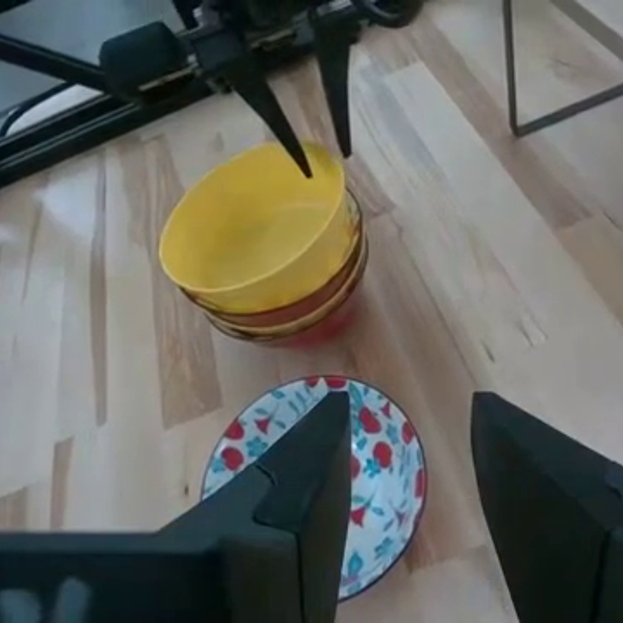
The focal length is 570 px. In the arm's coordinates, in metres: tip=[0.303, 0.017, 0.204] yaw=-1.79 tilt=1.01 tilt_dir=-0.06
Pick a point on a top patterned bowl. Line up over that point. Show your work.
Top patterned bowl: pixel (386, 452)
Where the gripper would land: (487, 606)
Offset right in the picture ≈ -0.043 m
Offset up in the picture ≈ 0.074 m
Picture right, in the arm's axes = (cos(yaw), sin(yaw)) = (cos(-1.79), sin(-1.79)) = (-0.217, -0.976)
Picture up, in the arm's axes = (-sin(yaw), cos(yaw)) = (0.976, -0.217)
Move = offset right × picture right + offset up × picture up = -0.043 × (-0.217, -0.976) + 0.074 × (0.976, -0.217) = (0.082, 0.026) m
Goal = tip + move = (0.303, 0.017) + (0.082, 0.026) = (0.385, 0.043) m
Distance to move = √(0.082² + 0.026²) = 0.086 m
Lined up already (within 0.02 m)? 0.086 ≥ 0.02, so no
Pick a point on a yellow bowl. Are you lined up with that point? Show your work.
Yellow bowl: pixel (260, 225)
Where the gripper would land: (487, 606)
Offset right in the picture ≈ -0.117 m
Offset up in the picture ≈ 0.228 m
Picture right, in the arm's axes = (cos(yaw), sin(yaw)) = (cos(-1.79), sin(-1.79)) = (-0.217, -0.976)
Picture up, in the arm's axes = (-sin(yaw), cos(yaw)) = (0.976, -0.217)
Move = offset right × picture right + offset up × picture up = -0.117 × (-0.217, -0.976) + 0.228 × (0.976, -0.217) = (0.248, 0.065) m
Goal = tip + move = (0.303, 0.017) + (0.248, 0.065) = (0.551, 0.082) m
Distance to move = √(0.248² + 0.065²) = 0.256 m
Lined up (within 0.02 m)? 0.256 ≥ 0.02, so no
